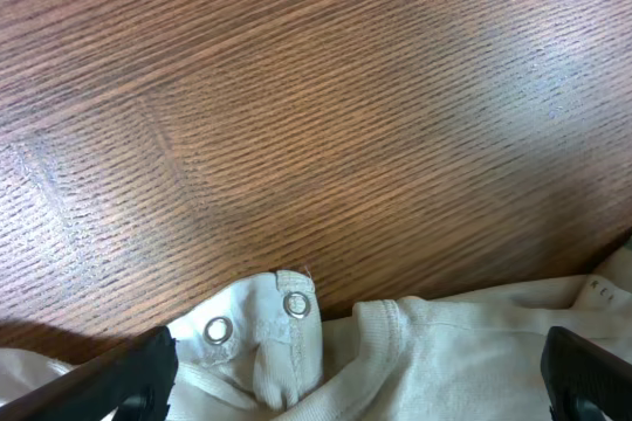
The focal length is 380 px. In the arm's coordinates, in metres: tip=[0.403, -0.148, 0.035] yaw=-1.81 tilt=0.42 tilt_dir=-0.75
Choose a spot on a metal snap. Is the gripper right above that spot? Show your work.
Metal snap: at (297, 309)
Spot straight below the gripper: (333, 291)
Error right in the picture ≈ -0.013 m
Error up in the picture ≈ -0.003 m
Picture right, in the arm's axes = (cos(yaw), sin(yaw)) = (cos(-1.81), sin(-1.81)) = (-0.237, -0.972)
Picture up, in the arm's axes = (-sin(yaw), cos(yaw)) = (0.972, -0.237)
Move = error right · picture right + error up · picture up = -0.013 · (-0.237, -0.972) + (-0.003) · (0.972, -0.237) = (0.000, 0.013) m
Goal = tip + move = (0.403, -0.148) + (0.000, 0.013) = (0.403, -0.135) m
Length of the move = √(0.000² + 0.013²) = 0.013 m
Lined up (within 0.02 m)? 0.013 < 0.02, so yes
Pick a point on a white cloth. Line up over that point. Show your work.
White cloth: at (420, 360)
Spot straight below the gripper: (333, 291)
Error right in the picture ≈ 0.029 m
Error up in the picture ≈ -0.021 m
Picture right, in the arm's axes = (cos(yaw), sin(yaw)) = (cos(-1.81), sin(-1.81)) = (-0.237, -0.972)
Picture up, in the arm's axes = (-sin(yaw), cos(yaw)) = (0.972, -0.237)
Move = error right · picture right + error up · picture up = 0.029 · (-0.237, -0.972) + (-0.021) · (0.972, -0.237) = (-0.027, -0.023) m
Goal = tip + move = (0.403, -0.148) + (-0.027, -0.023) = (0.376, -0.171) m
Length of the move = √((-0.027)² + (-0.023)²) = 0.035 m
Lined up already (within 0.02 m)? 0.035 ≥ 0.02, so no
